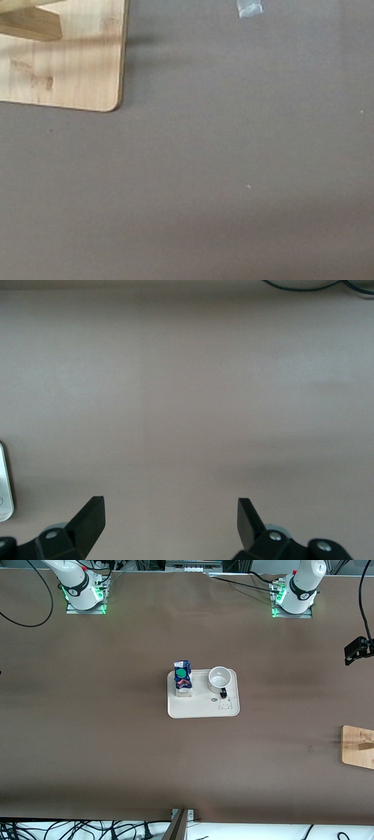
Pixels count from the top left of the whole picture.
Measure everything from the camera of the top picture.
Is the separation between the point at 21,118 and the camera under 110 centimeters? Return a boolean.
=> true
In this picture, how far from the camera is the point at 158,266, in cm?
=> Close to 60.1 centimeters.
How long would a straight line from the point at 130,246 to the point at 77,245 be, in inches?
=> Close to 2.3 inches.
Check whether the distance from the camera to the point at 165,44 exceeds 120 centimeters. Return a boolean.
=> false
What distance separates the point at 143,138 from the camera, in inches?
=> 23.4 inches, roughly.
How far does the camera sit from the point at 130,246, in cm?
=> The point at 130,246 sits about 60.6 centimeters away.
